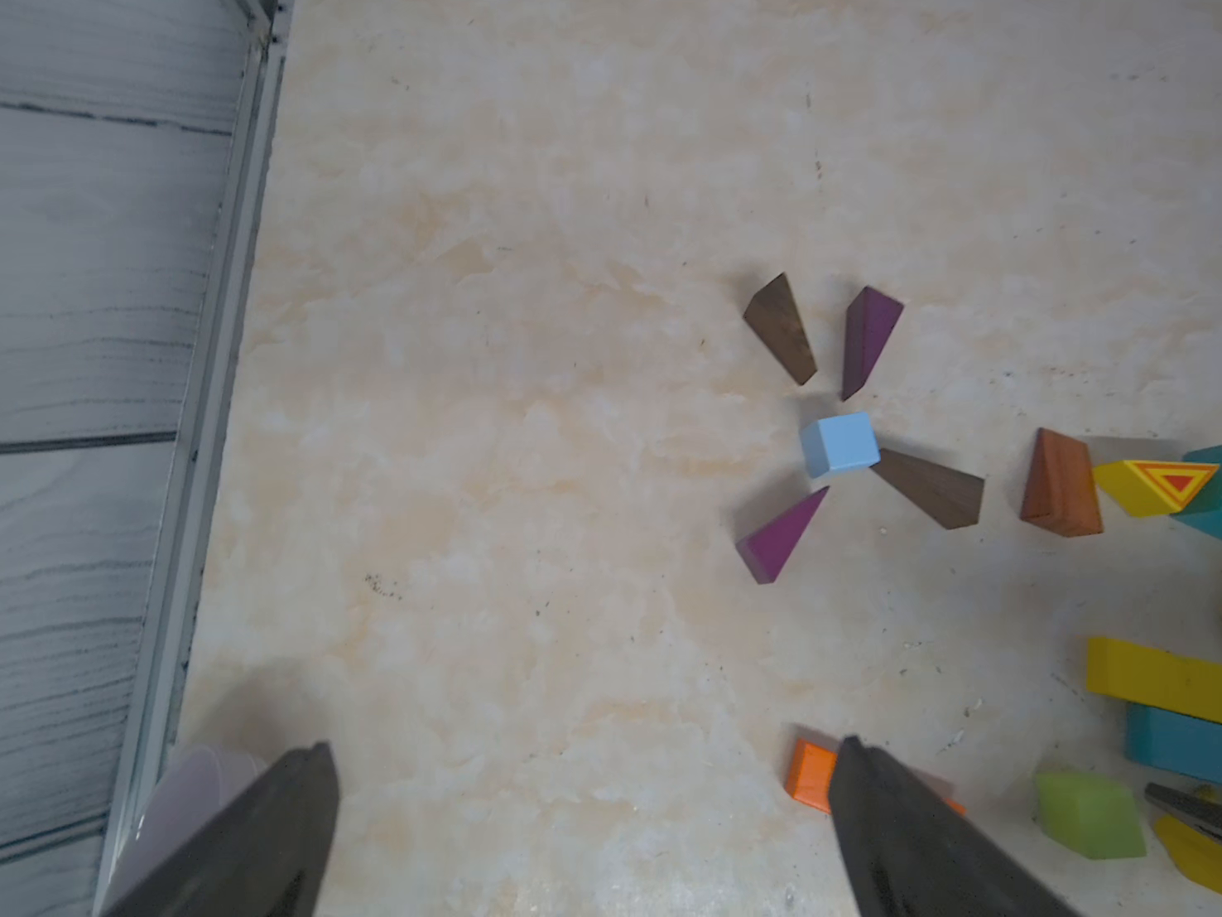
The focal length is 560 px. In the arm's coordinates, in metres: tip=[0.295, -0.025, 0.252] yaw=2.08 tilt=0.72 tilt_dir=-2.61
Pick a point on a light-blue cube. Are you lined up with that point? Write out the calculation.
Light-blue cube: pixel (839, 438)
Where the gripper would land, going straight down: (576, 648)
Error right in the image ≈ 0.154 m
Error up in the image ≈ 0.112 m
Image right, in the arm's axes = (cos(yaw), sin(yaw)) = (cos(2.08), sin(2.08)) = (-0.487, 0.873)
Image up, in the arm's axes = (-sin(yaw), cos(yaw)) = (-0.873, -0.487)
Move = error right × image right + error up × image up = 0.154 × (-0.487, 0.873) + 0.112 × (-0.873, -0.487) = (-0.173, 0.080) m
Target = tip + move = (0.295, -0.025) + (-0.173, 0.080) = (0.122, 0.055) m
Distance to move = √((-0.173)² + 0.080²) = 0.191 m
Lined up (within 0.02 m)? 0.191 ≥ 0.02, so no
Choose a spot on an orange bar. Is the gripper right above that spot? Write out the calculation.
Orange bar: pixel (811, 769)
Where the gripper would land, going straight down: (576, 648)
Error right in the image ≈ 0.128 m
Error up in the image ≈ -0.058 m
Image right, in the arm's axes = (cos(yaw), sin(yaw)) = (cos(2.08), sin(2.08)) = (-0.487, 0.873)
Image up, in the arm's axes = (-sin(yaw), cos(yaw)) = (-0.873, -0.487)
Move = error right × image right + error up × image up = 0.128 × (-0.487, 0.873) + (-0.058) × (-0.873, -0.487) = (-0.012, 0.140) m
Target = tip + move = (0.295, -0.025) + (-0.012, 0.140) = (0.283, 0.115) m
Distance to move = √((-0.012)² + 0.140²) = 0.141 m
Lined up (within 0.02 m)? 0.141 ≥ 0.02, so no
